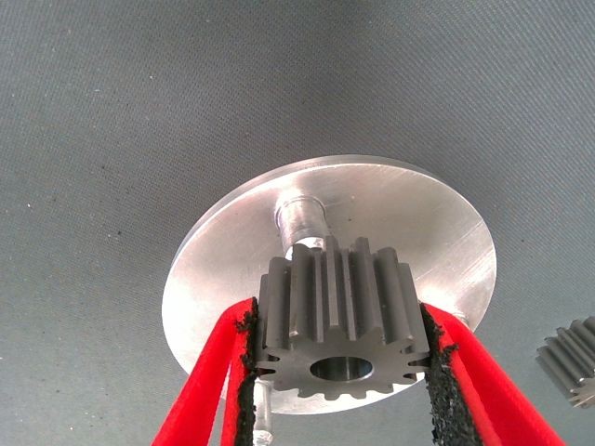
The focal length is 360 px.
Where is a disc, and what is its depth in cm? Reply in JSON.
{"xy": [383, 200], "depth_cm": 12.2}
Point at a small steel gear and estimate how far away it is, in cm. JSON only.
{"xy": [341, 330], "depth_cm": 7.4}
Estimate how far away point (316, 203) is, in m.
0.12
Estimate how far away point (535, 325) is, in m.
0.18
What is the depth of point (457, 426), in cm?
7.0
